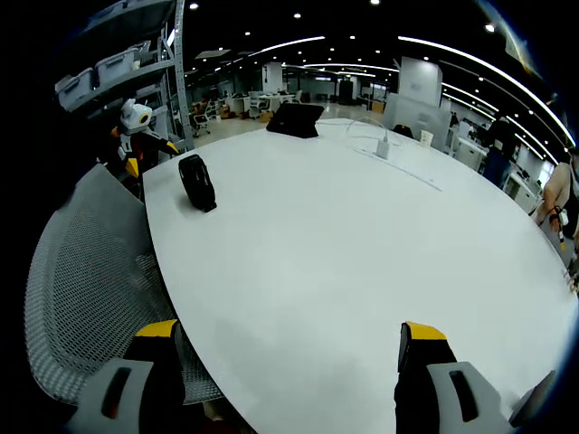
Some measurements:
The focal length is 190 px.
The 3D distance between point column 428, row 134 and the tape measure near column 197, row 183 comes to 95 cm.
The 3D distance between point column 235, row 105 and point column 347, row 211 comes to 486 cm.
The 3D distance between point column 316, row 75 and point column 230, row 288 comes to 653 cm.
The 3D distance between point column 365, row 228 and point column 296, row 305 comes to 16 cm.
The tape measure near column 197, row 183 has a depth from the camera of 30 cm.
From where the picture was taken, point column 347, row 211 is about 31 cm away.
Point column 230, row 288 is at a depth of 21 cm.
Comparing point column 365, row 228 and point column 235, row 105, the more distant object is point column 235, row 105.
